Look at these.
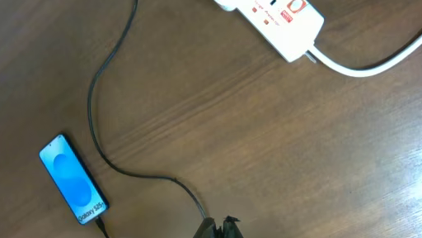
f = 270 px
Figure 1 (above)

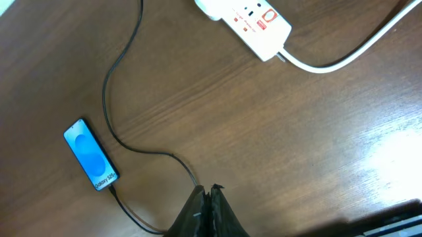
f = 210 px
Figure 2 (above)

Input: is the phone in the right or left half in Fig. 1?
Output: left
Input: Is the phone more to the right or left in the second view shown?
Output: left
